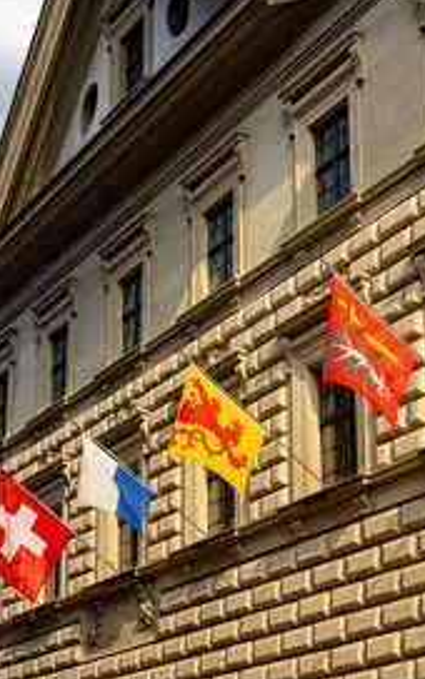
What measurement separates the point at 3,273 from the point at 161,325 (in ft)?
25.4

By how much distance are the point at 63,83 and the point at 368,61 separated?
12.4 meters

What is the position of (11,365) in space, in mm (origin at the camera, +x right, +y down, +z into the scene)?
(-4386, 588, 30922)

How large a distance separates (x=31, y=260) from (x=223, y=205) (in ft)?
25.9

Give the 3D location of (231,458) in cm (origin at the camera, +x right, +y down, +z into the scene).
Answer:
(24, 152, 1790)

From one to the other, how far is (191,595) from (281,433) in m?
3.23

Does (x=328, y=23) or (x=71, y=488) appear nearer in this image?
(x=328, y=23)

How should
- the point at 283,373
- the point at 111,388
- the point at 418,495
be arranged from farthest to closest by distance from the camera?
the point at 111,388
the point at 283,373
the point at 418,495

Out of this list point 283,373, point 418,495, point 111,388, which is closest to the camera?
point 418,495

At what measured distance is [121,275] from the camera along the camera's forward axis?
26.4 m

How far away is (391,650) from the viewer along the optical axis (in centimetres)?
1650

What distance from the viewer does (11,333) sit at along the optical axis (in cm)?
3102

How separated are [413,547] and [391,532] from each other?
53 cm

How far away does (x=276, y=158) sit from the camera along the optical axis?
21756mm

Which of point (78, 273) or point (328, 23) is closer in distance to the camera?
point (328, 23)

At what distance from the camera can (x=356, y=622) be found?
56.6 ft

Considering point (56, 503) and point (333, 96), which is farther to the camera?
point (56, 503)

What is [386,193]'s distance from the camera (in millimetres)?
18624

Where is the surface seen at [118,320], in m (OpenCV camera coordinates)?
(-1.73, -0.33, 26.17)

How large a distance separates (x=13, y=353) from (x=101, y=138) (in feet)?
21.1

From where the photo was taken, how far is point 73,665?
24825mm

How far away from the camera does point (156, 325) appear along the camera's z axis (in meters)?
24.4

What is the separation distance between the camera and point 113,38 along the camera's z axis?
2864 centimetres
